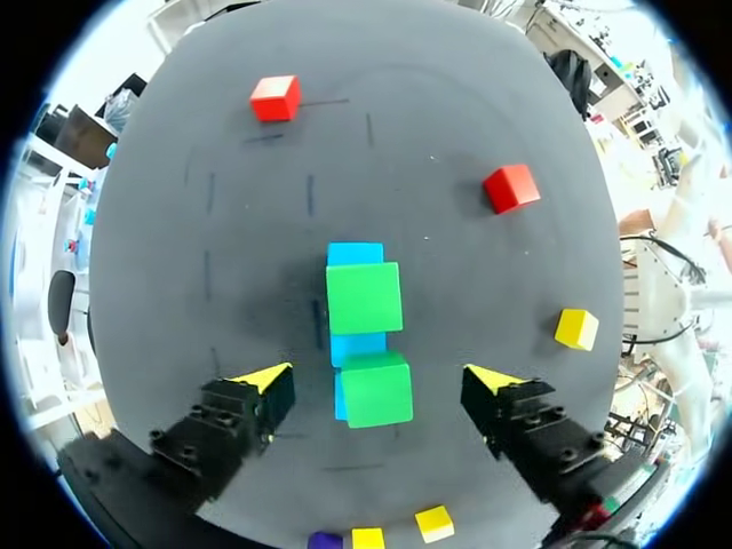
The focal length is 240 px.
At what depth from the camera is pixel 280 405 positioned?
0.088 m

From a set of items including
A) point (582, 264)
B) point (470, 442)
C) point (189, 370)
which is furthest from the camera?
point (582, 264)

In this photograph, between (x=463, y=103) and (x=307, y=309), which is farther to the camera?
(x=463, y=103)

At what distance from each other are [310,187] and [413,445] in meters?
0.210

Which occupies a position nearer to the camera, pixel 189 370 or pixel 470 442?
pixel 189 370

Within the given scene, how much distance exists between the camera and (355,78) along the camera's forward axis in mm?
168

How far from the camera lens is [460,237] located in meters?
0.168

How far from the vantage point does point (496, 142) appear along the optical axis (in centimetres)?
17.9

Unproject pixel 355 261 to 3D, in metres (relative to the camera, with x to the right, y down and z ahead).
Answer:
(-0.012, -0.010, 0.128)

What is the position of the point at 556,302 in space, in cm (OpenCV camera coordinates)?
(16.5, 2.1, 17.6)

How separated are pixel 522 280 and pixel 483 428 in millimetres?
136

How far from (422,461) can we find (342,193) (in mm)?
219

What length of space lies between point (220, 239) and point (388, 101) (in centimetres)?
18.0

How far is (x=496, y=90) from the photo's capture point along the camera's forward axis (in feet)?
0.610

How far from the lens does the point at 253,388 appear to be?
0.072 m

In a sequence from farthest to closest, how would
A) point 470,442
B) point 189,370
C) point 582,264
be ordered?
point 582,264 → point 470,442 → point 189,370

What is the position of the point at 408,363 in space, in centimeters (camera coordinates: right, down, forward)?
(2.2, 5.8, 15.8)

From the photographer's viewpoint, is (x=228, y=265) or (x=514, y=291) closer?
(x=228, y=265)

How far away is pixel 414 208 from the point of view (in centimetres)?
16.5

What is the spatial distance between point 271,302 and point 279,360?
0.040 m

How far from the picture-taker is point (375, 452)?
0.496 feet

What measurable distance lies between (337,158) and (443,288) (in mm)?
122

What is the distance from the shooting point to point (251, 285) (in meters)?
0.150
